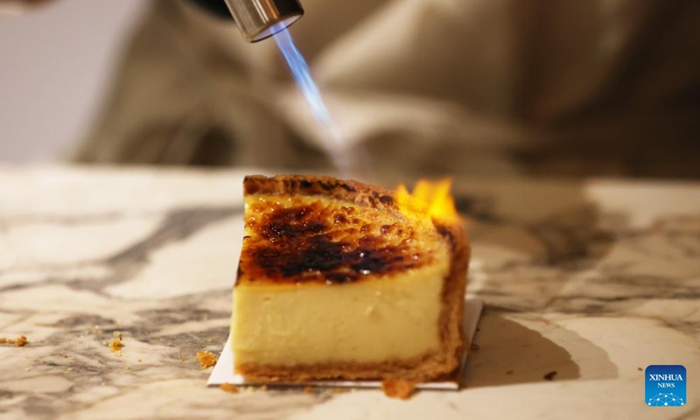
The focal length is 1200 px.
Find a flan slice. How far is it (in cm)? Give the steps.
Location: (346, 283)
Edge pixels: (238, 269), (462, 302)
Size in the image = √((462 − 238)² + (302 − 269)²) = 226 px
True size ≈ 8.5 cm
Distance = focal length × true size / size in the image = 1200 × 8.5 / 226 = 45.1 cm
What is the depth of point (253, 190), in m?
0.51
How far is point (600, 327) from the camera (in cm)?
49.0
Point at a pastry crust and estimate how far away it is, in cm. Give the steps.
Location: (449, 290)
Edge pixels: (300, 176), (431, 379)
Size in the image = √((431 − 300)² + (379 − 176)²) = 242 px
True size ≈ 9.2 cm
Distance = focal length × true size / size in the image = 1200 × 9.2 / 242 = 45.6 cm
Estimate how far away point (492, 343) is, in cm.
48.2
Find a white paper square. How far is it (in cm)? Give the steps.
Location: (238, 380)
Edge pixels: (206, 382), (472, 340)
Size in the image = √((472 − 206)² + (382 − 340)²) = 269 px
True size ≈ 10.4 cm
Distance = focal length × true size / size in the image = 1200 × 10.4 / 269 = 46.4 cm
